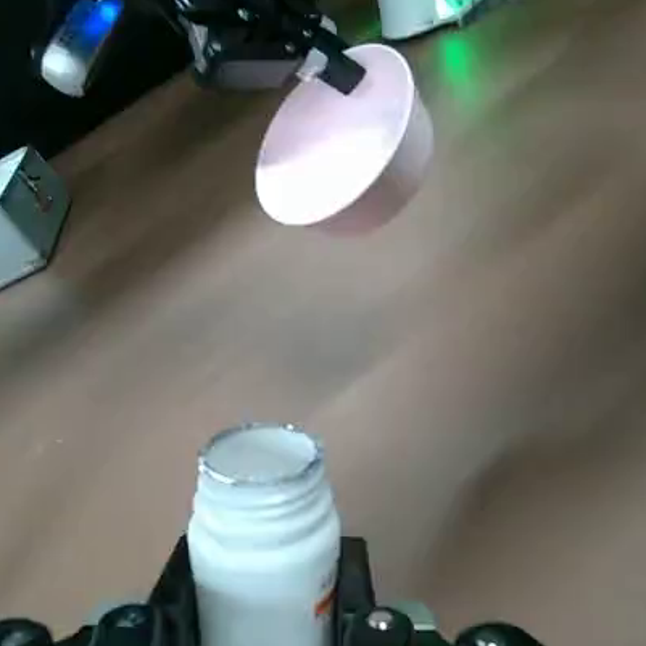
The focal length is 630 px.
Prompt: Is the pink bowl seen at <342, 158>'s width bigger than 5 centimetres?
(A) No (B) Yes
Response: (B) Yes

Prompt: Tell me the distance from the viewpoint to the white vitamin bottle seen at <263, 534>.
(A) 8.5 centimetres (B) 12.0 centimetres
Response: (B) 12.0 centimetres

